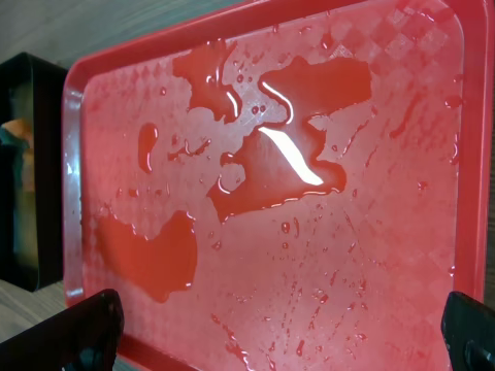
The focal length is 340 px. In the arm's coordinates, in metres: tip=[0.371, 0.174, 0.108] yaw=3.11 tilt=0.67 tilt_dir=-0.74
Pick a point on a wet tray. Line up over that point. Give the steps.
Wet tray: pixel (368, 207)
Spot straight below the gripper: (386, 243)
Offset right in the picture ~ -0.011 m
Offset up in the picture ~ 0.020 m
Picture right, in the arm's axes = (cos(yaw), sin(yaw)) = (cos(3.11), sin(3.11)) = (-1.000, 0.032)
Picture up, in the arm's axes = (-sin(yaw), cos(yaw)) = (-0.032, -1.000)
Move = offset right * picture right + offset up * picture up = -0.011 * (-1.000, 0.032) + 0.020 * (-0.032, -1.000) = (0.010, -0.020) m
New position = tip + move = (0.371, 0.174) + (0.010, -0.020) = (0.381, 0.154) m
Distance to move = sqrt(0.010**2 + (-0.020)**2) = 0.022 m
Lined up before moving (within 0.02 m)? 0.022 >= 0.02, so no
